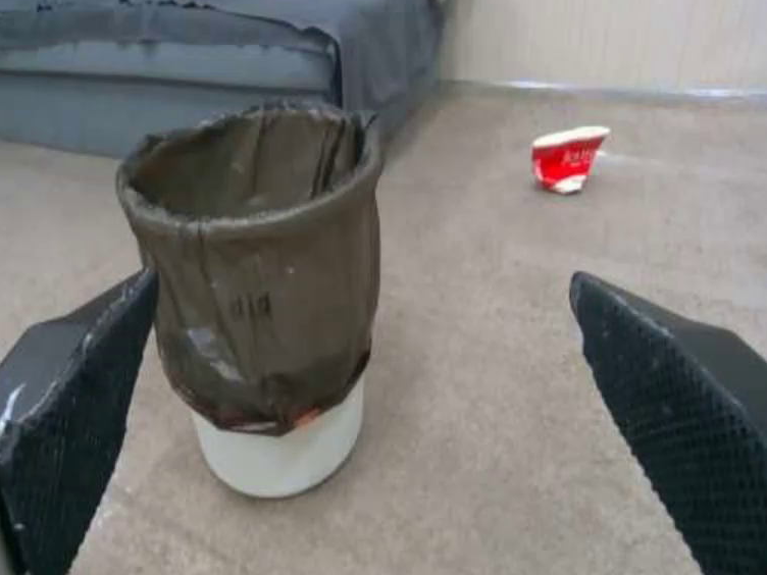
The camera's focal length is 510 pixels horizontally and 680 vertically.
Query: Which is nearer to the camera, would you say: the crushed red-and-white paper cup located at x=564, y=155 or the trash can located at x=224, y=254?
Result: I'd say the trash can.
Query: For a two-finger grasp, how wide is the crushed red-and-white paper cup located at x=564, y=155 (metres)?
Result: Around 0.117 m, I'd say.
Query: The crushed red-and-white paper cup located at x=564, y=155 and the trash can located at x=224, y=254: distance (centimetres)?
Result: Just about 81.2 cm.
